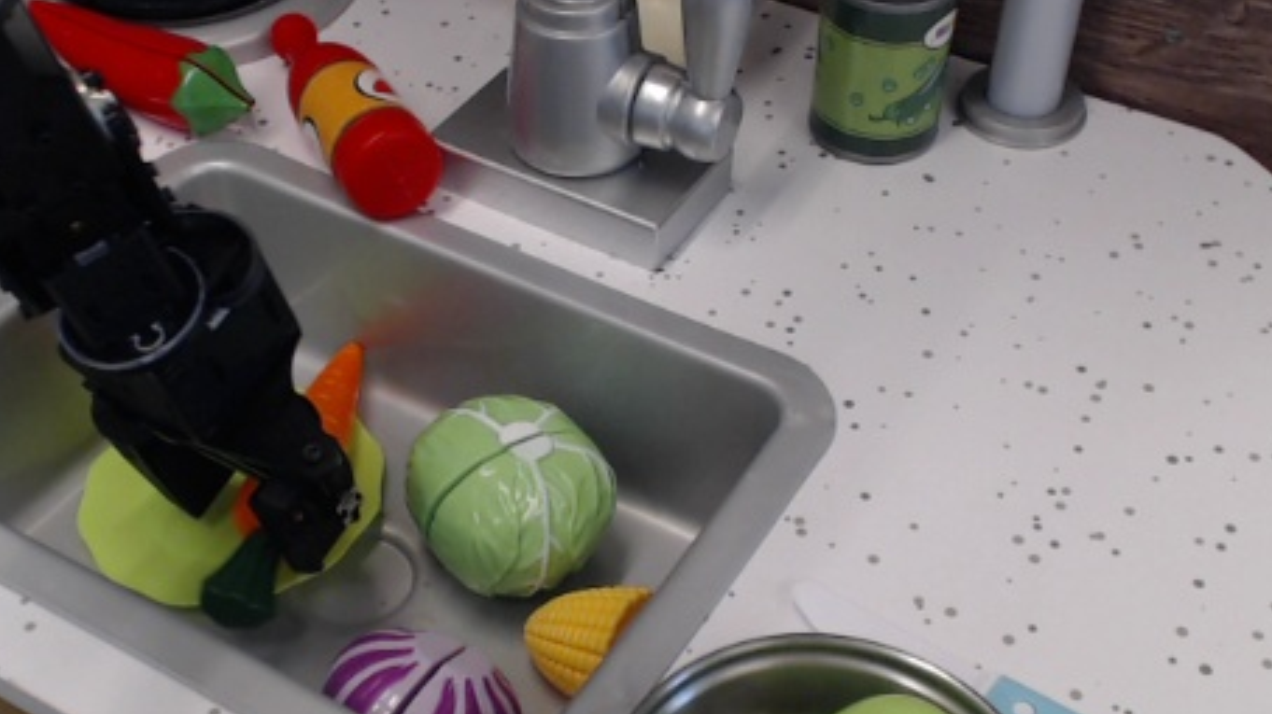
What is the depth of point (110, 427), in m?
0.512
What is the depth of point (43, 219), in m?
0.429
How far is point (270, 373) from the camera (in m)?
0.492
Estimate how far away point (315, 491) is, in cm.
48.9
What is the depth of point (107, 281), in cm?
43.0
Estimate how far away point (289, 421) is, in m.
0.481
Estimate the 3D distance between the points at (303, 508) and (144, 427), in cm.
6.6
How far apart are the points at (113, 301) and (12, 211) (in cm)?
4.4
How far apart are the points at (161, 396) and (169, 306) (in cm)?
3.3
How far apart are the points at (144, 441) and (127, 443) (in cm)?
0.7
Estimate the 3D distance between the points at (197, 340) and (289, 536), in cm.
7.0
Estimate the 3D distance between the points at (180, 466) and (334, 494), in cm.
8.1
